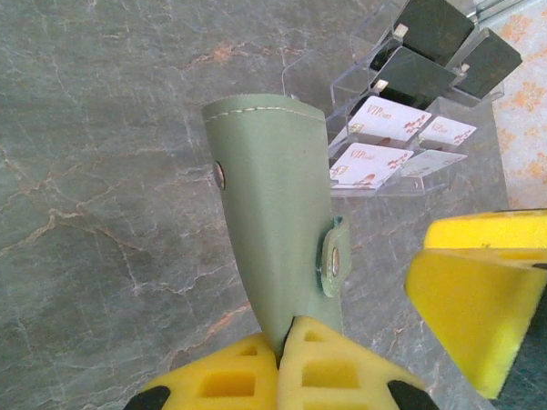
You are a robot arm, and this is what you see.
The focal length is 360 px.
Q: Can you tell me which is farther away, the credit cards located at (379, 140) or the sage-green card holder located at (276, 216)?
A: credit cards
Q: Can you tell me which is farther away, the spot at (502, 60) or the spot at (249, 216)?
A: spot at (502, 60)
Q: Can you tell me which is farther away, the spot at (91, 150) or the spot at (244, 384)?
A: spot at (91, 150)
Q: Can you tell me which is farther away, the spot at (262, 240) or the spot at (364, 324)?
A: spot at (364, 324)
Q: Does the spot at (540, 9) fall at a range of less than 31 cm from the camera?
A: no
